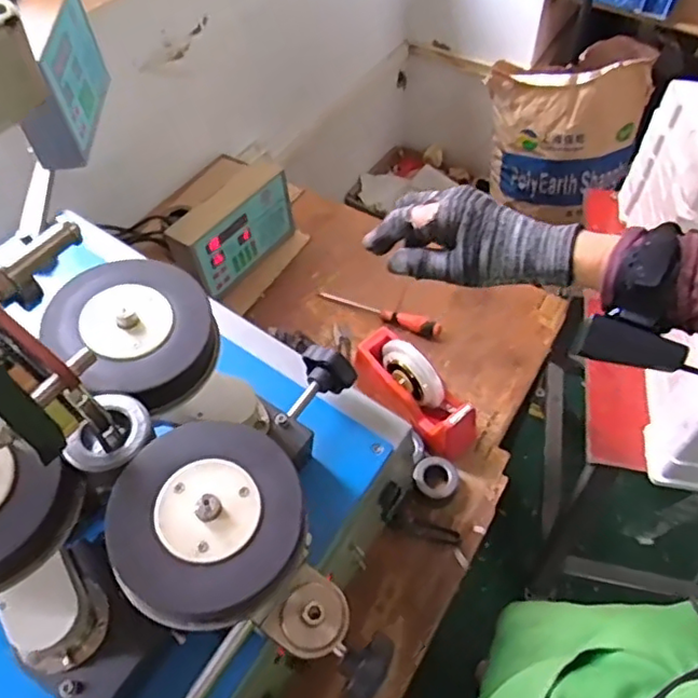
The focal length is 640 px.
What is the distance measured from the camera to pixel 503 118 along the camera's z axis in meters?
1.592

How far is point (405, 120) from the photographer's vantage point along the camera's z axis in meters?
1.939

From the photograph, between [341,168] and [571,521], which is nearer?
[571,521]

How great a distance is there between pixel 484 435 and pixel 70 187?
77.7 centimetres

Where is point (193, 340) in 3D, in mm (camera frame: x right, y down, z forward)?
(-130, -8, 544)

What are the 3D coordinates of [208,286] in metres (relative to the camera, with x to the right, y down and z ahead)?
(-0.231, -0.105, 1.064)

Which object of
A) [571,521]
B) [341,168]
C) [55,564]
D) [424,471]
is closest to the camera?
[55,564]

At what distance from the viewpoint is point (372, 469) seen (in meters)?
0.717

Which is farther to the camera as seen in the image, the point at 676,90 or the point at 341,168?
the point at 341,168

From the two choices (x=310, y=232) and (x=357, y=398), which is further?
(x=310, y=232)

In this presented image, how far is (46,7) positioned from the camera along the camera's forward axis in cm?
88.9

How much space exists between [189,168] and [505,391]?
0.778m

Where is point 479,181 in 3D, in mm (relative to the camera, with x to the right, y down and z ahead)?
(414, -532, 1971)

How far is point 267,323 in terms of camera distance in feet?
3.573

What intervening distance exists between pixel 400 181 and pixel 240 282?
0.927 metres

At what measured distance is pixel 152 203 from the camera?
123.1cm

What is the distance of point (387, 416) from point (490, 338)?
1.180ft

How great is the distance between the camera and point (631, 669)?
0.467 m

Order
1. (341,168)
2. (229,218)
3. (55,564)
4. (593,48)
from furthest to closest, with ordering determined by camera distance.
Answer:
1. (341,168)
2. (593,48)
3. (229,218)
4. (55,564)

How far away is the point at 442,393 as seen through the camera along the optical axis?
88.2 cm

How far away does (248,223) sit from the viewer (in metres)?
1.070

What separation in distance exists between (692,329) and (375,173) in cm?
168.1

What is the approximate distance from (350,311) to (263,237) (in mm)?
210
